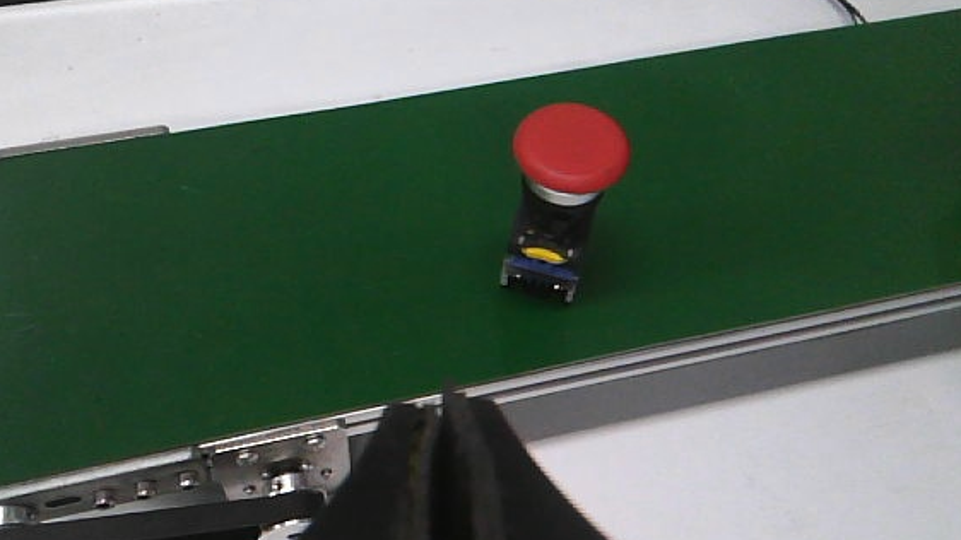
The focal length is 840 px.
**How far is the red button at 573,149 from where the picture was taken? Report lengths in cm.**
approx. 26.2 centimetres

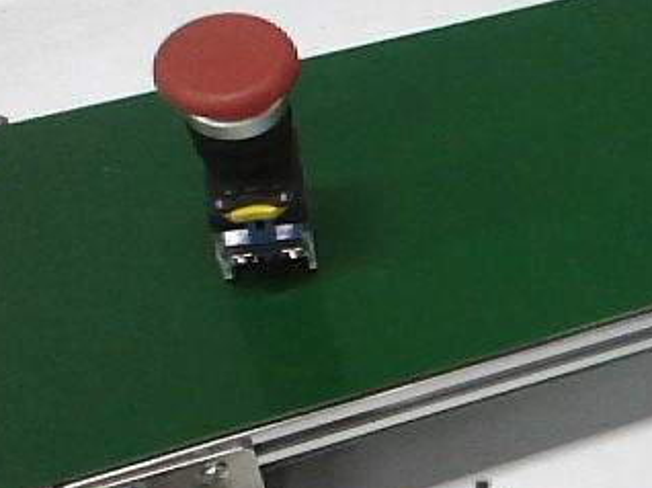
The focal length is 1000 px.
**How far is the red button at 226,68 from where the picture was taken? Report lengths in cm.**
approx. 26.0 centimetres

